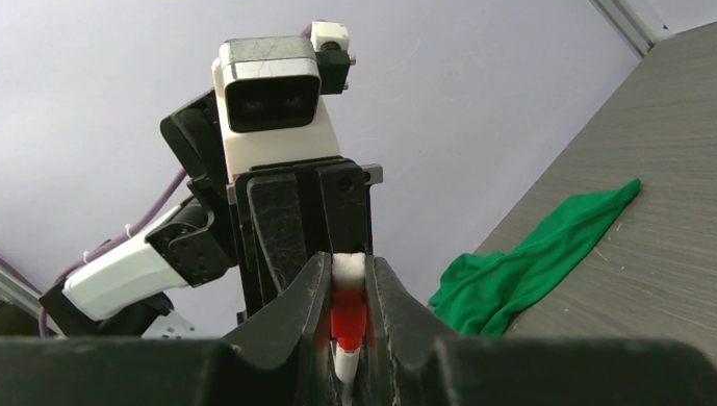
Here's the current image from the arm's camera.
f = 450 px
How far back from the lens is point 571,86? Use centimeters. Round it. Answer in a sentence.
Point 571,86 lies at roughly 81 cm from the camera.
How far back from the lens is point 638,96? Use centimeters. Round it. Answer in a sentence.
Point 638,96 lies at roughly 69 cm from the camera.
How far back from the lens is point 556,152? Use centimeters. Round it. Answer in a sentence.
Point 556,152 lies at roughly 82 cm from the camera.
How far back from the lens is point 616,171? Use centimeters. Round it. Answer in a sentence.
Point 616,171 lies at roughly 60 cm from the camera.
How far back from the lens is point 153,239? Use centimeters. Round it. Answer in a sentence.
Point 153,239 lies at roughly 34 cm from the camera.
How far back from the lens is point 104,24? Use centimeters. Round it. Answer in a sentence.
Point 104,24 lies at roughly 69 cm from the camera.
